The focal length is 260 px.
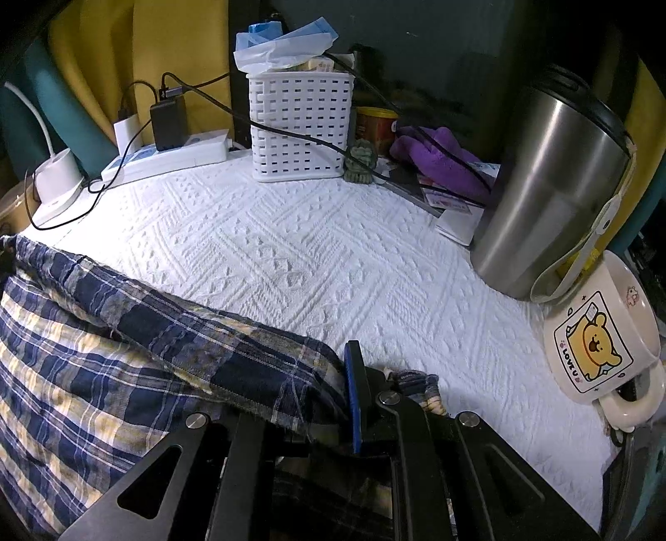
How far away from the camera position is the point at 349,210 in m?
0.22

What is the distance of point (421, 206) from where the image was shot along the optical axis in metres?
0.23

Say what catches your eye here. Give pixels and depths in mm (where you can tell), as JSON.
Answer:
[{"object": "purple cloth", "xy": [437, 154]}, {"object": "bear mug", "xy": [604, 333]}, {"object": "steel tumbler", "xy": [550, 187]}, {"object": "white textured cloth", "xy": [316, 258], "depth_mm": 180}, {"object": "white perforated basket", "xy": [301, 125], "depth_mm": 200}]

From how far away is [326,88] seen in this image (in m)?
0.18

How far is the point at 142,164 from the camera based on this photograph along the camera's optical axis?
235 mm

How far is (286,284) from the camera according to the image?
0.16m

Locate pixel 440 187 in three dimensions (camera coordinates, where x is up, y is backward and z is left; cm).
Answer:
(9.9, -22.9, -11.0)

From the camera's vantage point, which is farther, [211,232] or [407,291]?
[211,232]

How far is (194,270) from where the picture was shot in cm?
16.4

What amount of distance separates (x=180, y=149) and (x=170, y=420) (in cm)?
30.3

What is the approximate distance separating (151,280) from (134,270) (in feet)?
0.08

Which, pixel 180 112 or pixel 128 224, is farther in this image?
pixel 180 112

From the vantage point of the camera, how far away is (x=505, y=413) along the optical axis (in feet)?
0.38

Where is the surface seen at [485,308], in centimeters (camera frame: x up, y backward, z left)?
(-1.8, -16.4, -11.4)

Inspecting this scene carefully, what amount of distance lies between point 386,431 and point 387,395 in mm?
14

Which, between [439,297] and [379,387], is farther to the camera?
[439,297]

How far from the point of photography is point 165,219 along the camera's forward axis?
0.648 ft

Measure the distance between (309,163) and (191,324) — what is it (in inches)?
7.60
